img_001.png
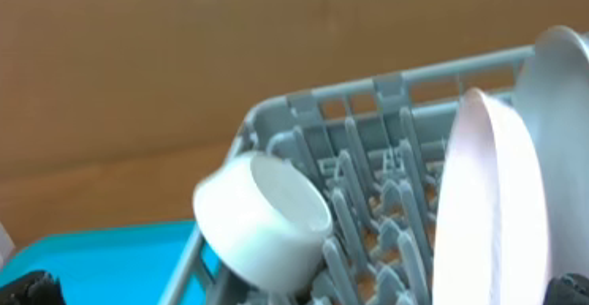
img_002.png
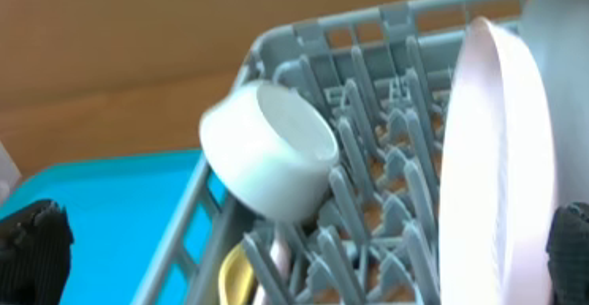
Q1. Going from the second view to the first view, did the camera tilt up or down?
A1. Up.

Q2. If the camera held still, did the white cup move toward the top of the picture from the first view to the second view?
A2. Yes.

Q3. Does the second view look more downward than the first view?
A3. Yes.

